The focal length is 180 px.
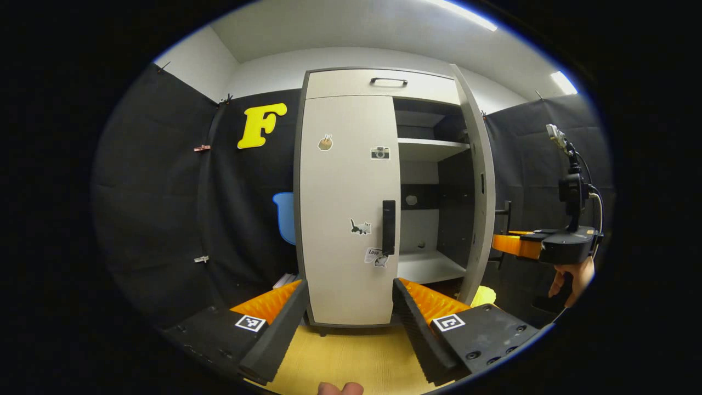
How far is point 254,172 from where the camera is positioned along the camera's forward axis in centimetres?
83.3

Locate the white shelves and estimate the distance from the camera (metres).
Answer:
(434, 144), 0.429 metres

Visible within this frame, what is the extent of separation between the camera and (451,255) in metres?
0.575

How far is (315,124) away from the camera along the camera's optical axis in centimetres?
43.0

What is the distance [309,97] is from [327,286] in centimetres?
63.0

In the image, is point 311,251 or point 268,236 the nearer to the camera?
point 311,251

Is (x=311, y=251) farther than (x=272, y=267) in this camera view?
No

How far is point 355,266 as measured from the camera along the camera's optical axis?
0.442 m

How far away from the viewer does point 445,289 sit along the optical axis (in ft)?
1.676

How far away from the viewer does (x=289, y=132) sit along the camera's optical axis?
853 mm

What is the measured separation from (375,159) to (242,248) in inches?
35.10

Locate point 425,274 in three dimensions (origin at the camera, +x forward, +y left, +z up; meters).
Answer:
(0.489, -0.251, -0.273)

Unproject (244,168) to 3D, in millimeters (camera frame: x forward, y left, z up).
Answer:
(827, 569, 197)

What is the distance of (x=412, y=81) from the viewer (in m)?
0.415

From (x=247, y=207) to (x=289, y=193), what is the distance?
268mm

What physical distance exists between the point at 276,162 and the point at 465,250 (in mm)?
949

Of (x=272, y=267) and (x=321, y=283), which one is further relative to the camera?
(x=272, y=267)

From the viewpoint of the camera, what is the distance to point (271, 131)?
0.842m
